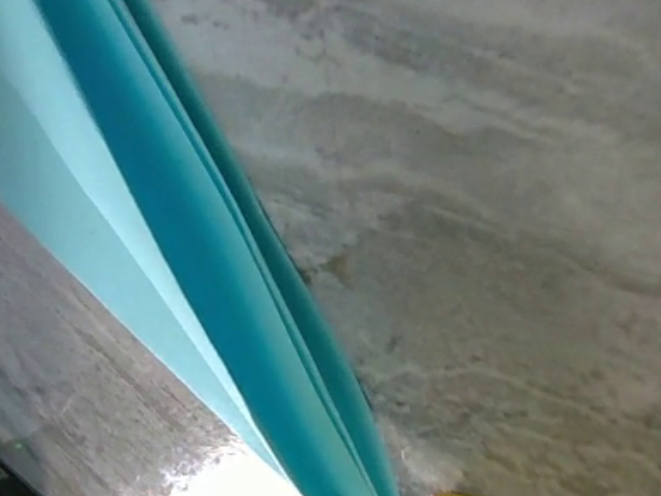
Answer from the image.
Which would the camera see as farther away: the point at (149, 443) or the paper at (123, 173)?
The point at (149, 443) sits farther back.
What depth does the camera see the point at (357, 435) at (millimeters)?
I'd say 95 millimetres.
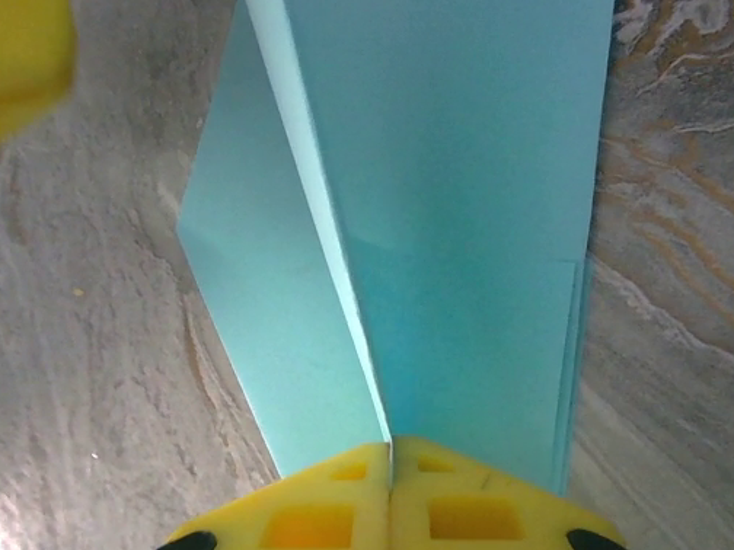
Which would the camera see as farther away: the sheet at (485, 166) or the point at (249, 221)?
The point at (249, 221) sits farther back.
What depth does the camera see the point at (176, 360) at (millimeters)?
I'd say 132 millimetres.
